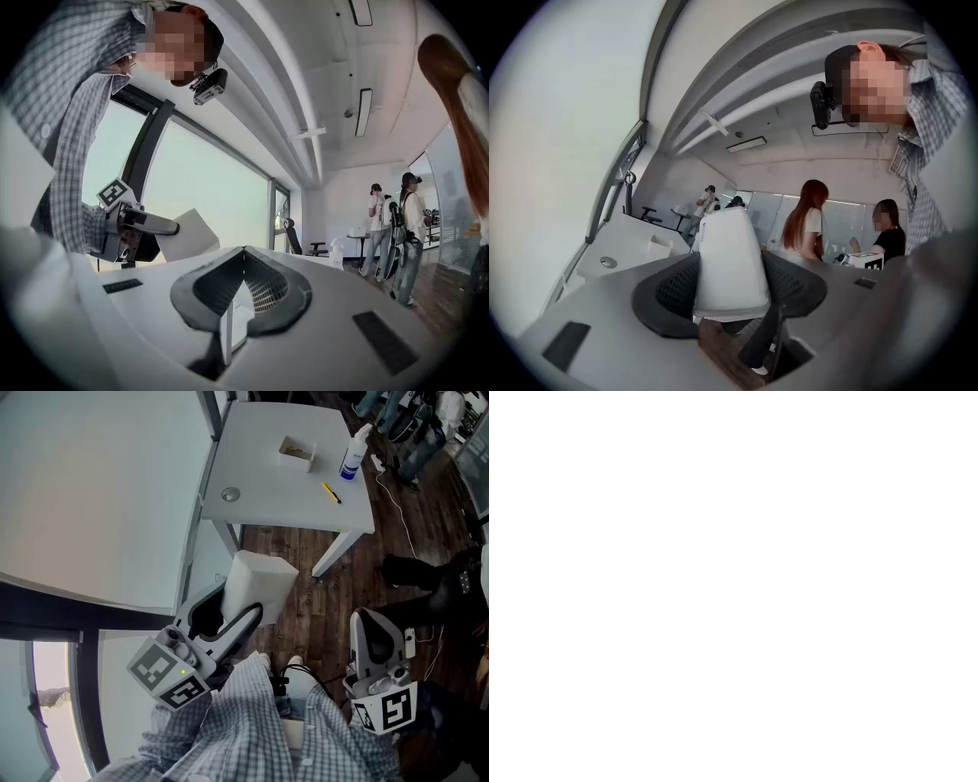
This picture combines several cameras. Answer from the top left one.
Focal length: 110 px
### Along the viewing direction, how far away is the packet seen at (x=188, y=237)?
That's 0.189 m.

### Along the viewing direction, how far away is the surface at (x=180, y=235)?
That's 0.186 m.

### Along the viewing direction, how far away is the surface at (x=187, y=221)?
That's 0.206 m.

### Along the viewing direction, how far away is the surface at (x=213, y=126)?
That's 0.889 m.

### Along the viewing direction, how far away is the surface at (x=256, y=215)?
That's 1.569 m.

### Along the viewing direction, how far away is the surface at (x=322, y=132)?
That's 0.984 m.

